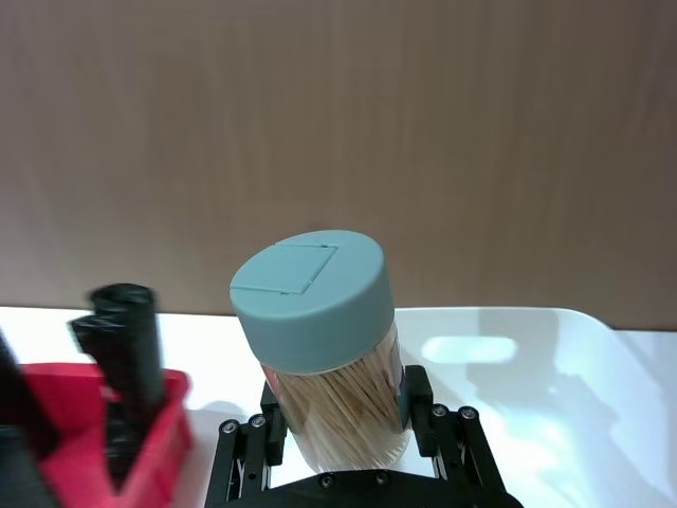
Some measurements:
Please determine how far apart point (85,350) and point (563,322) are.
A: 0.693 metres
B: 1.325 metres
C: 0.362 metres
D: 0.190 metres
C
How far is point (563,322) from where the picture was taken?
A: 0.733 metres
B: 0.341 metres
B
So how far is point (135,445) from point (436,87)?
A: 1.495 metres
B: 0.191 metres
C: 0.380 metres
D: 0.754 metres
C
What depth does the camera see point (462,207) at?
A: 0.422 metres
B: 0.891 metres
A
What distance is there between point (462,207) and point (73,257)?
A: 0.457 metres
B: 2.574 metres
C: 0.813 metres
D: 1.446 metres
A
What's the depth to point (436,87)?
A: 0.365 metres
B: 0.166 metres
A
